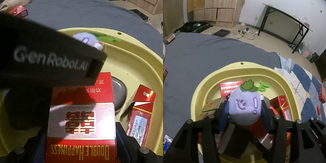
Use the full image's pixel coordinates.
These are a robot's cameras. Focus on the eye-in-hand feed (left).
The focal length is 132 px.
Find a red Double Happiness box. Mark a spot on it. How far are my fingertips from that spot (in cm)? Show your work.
Where the fingertips would meet: pixel (81, 128), depth ≈ 12.9 cm
Red Double Happiness box: pixel (81, 137), depth ≈ 9.6 cm
Ahead = object depth - fingertip depth = 9.6 - 12.9 = -3.3 cm
Right of the fingertips ≈ 0.0 cm
Down from the fingertips ≈ -0.2 cm
Total distance = √(ahead² + right² + down²) = √((-3.3)² + 0.0² + (-0.2)²) = 3.3 cm
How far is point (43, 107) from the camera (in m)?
0.143
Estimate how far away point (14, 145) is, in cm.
14.0
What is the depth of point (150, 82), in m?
0.178
